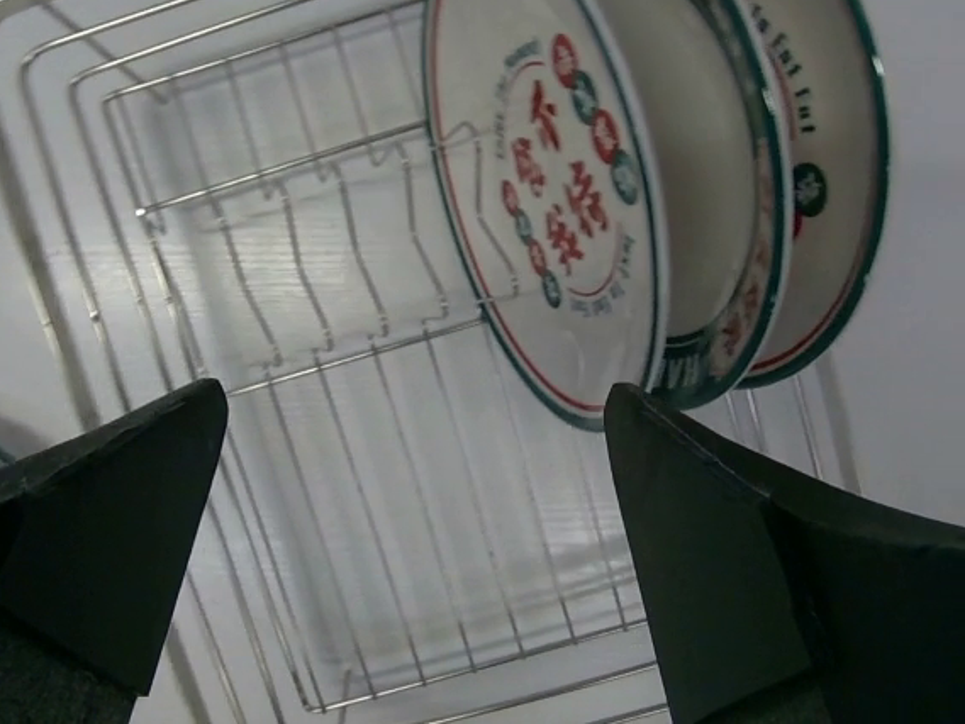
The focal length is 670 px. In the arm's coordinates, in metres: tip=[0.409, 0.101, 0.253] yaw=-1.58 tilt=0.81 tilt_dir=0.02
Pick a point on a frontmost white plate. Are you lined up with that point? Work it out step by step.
Frontmost white plate: at (511, 2)
Going straight down, the gripper lands at: (443, 322)
Offset right in the picture: about 0.028 m
Offset up in the picture: about 0.122 m
Picture right, in the arm's axes = (cos(yaw), sin(yaw)) = (cos(-1.58), sin(-1.58)) = (-0.009, -1.000)
Picture up, in the arm's axes = (-sin(yaw), cos(yaw)) = (1.000, -0.009)
Move = offset right * picture right + offset up * picture up = 0.028 * (-0.009, -1.000) + 0.122 * (1.000, -0.009) = (0.122, -0.029) m
Target = tip + move = (0.409, 0.101) + (0.122, -0.029) = (0.531, 0.072) m
Length of the move = sqrt(0.122^2 + (-0.029)^2) = 0.125 m
Lined up (within 0.02 m)? 0.125 >= 0.02, so no
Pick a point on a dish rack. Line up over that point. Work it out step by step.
Dish rack: at (197, 104)
Going straight down, the gripper lands at: (443, 322)
Offset right in the picture: about -0.137 m
Offset up in the picture: about 0.122 m
Picture right, in the arm's axes = (cos(yaw), sin(yaw)) = (cos(-1.58), sin(-1.58)) = (-0.009, -1.000)
Picture up, in the arm's axes = (-sin(yaw), cos(yaw)) = (1.000, -0.009)
Move = offset right * picture right + offset up * picture up = -0.137 * (-0.009, -1.000) + 0.122 * (1.000, -0.009) = (0.123, 0.136) m
Target = tip + move = (0.409, 0.101) + (0.123, 0.136) = (0.532, 0.237) m
Length of the move = sqrt(0.123^2 + 0.136^2) = 0.183 m
Lined up to begin with (within 0.02 m)? 0.183 >= 0.02, so no
